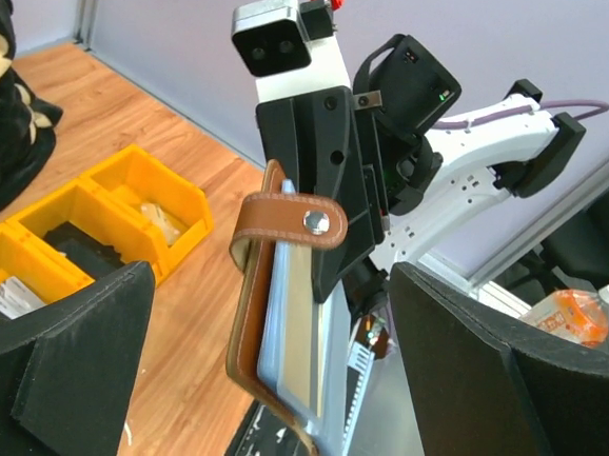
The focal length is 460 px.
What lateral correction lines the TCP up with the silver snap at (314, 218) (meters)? 0.017 meters right, roughly.
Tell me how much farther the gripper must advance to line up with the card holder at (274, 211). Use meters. Looks like 0.025 meters.
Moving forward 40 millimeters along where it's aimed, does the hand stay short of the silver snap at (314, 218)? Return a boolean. False
